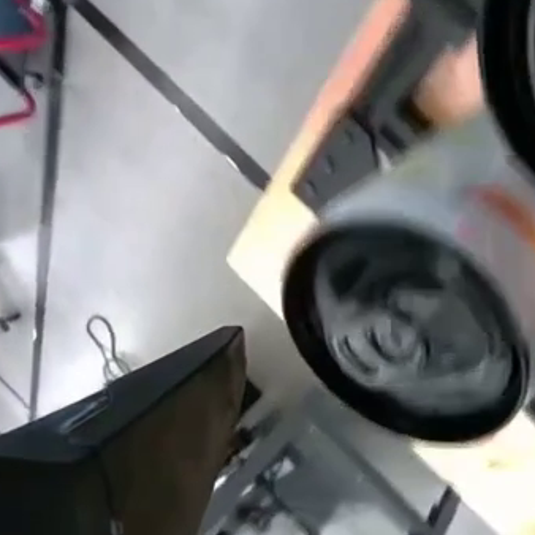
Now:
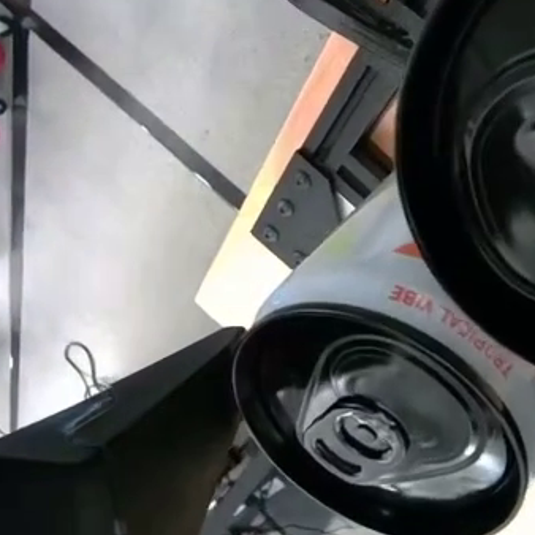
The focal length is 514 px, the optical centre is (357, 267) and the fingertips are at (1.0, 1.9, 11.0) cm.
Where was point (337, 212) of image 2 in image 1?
[377, 167]
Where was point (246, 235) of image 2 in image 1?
[284, 193]
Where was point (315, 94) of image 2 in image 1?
[364, 53]
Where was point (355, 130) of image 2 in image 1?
[399, 89]
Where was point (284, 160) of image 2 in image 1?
[328, 119]
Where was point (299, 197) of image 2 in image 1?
[341, 153]
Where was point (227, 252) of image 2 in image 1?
[261, 213]
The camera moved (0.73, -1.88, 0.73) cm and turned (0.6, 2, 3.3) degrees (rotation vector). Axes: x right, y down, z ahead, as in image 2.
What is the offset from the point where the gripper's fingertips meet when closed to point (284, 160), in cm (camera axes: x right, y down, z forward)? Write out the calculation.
Match in image 1: (328, 119)
Lens distortion: small
Corrected for the turn = (328, 119) rotated by (-0.6, -2, -3.3) degrees = (302, 127)
Parallax in y = 127 − 160 = -33 px
Pixels from centre = 127 − 267 = -140 px
Depth = (focal length × move down − pixels from centre × move ahead) / parallax = (514 × (-1.88) − (-140) × 0.73) / (-33) = (-966.32 − (-102.2)) / (-33) = -864.12 / (-33) = 26.2 cm
Right of the camera = (x − centre x) × depth / focal length = (284 − 357) × 26.2 / 514 = -3.7 cm
Down from the camera = (y − centre y) × depth / focal length = (160 − 267) × 26.2 / 514 = -5.5 cm
From the fingertips = (right, down, depth) − fingertips = (-3.7, -5.5, 26.2) − (1.0, 1.9, 11.0) = (-4.7, -7.4, 15.2) cm
Between the fingers? no
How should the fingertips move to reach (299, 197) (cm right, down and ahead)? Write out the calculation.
Match in image 1: (341, 153)
Lens distortion: small
Corrected for the turn = (341, 153) rotated by (-0.6, -2, -3.3) degrees = (317, 160)
Parallax in y = 160 − 197 = -37 px
Pixels from centre = 160 − 267 = -107 px
Depth = (focal length × move down − pixels from centre × move ahead) / parallax = (514 × (-1.88) − (-107) × 0.73) / (-37) = (-966.32 − (-78.11)) / (-37) = -888.21 / (-37) = 24.0 cm
Right of the camera = (x − centre x) × depth / focal length = (299 − 357) × 24.0 / 514 = -2.7 cm
Down from the camera = (y − centre y) × depth / focal length = (197 − 267) × 24.0 / 514 = -3.3 cm
From the fingertips = (right, down, depth) − fingertips = (-2.7, -3.3, 24.0) − (1.0, 1.9, 11.0) = (-3.7, -5.2, 13.0) cm
Between the fingers? no
